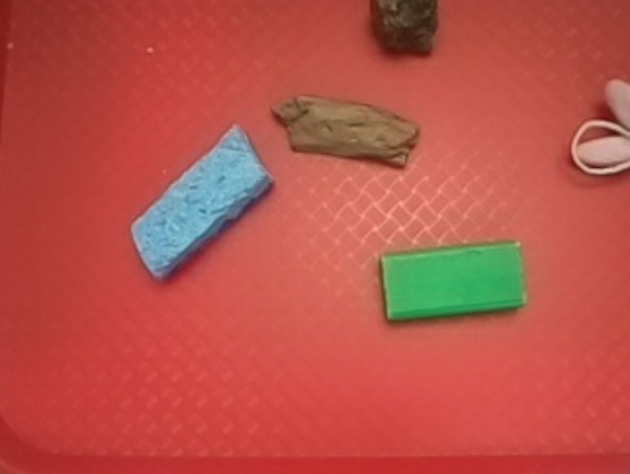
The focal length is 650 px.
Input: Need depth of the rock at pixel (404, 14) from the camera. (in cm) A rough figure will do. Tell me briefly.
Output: 30cm from the camera.
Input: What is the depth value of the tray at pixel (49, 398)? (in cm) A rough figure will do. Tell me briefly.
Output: 30cm or so.
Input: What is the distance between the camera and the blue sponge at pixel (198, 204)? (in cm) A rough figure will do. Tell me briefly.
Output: Roughly 30cm.
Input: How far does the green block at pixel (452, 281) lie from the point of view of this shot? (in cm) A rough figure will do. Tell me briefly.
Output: Around 28cm.
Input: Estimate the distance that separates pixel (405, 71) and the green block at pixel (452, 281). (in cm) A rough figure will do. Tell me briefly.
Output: Roughly 10cm.
